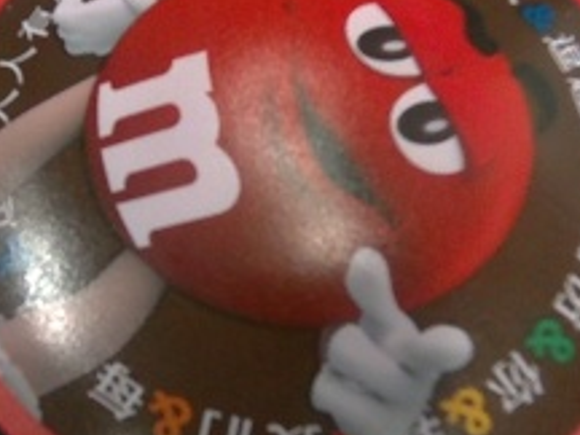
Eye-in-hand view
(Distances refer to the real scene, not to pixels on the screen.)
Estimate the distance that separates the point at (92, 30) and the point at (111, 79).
0.2 inches

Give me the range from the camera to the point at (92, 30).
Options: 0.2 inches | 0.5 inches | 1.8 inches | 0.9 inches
1.8 inches

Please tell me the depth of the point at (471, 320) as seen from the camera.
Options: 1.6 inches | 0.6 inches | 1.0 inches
1.6 inches

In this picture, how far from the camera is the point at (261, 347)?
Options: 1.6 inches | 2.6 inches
1.6 inches

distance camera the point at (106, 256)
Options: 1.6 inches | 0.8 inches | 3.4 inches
1.6 inches

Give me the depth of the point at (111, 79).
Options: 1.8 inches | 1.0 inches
1.8 inches

